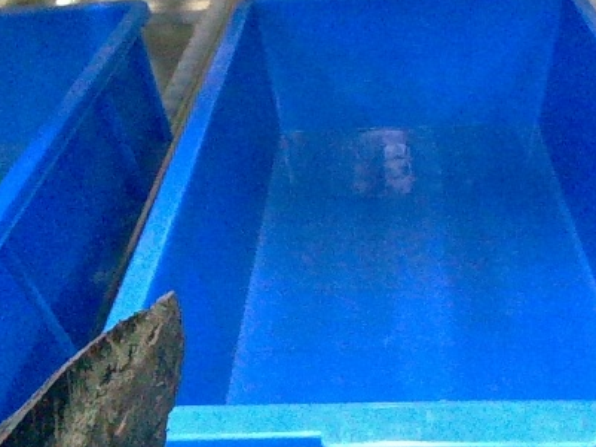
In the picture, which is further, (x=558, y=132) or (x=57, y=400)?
(x=558, y=132)

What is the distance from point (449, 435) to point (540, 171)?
45.8 cm

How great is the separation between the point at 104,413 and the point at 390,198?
1.852 ft

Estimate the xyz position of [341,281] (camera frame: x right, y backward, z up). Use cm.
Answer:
(4.1, -55.3, -5.3)

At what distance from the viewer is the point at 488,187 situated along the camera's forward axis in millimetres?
622

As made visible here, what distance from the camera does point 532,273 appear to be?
527 mm

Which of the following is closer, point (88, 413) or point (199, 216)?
point (88, 413)

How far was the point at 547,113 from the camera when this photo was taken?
2.120ft

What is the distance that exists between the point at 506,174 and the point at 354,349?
279 millimetres

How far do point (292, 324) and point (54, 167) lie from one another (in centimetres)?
22.6

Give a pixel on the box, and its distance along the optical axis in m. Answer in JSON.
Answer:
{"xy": [397, 425], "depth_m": 0.257}

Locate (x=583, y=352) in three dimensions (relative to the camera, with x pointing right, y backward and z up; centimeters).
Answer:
(23.0, -46.0, -10.5)

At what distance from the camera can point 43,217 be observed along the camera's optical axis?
0.447 metres

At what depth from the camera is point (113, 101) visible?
571 millimetres

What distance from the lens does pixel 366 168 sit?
67.1cm

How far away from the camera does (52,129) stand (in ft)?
1.519

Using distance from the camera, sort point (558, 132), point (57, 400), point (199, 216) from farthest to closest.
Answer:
point (558, 132) → point (199, 216) → point (57, 400)

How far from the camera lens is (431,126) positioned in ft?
2.330
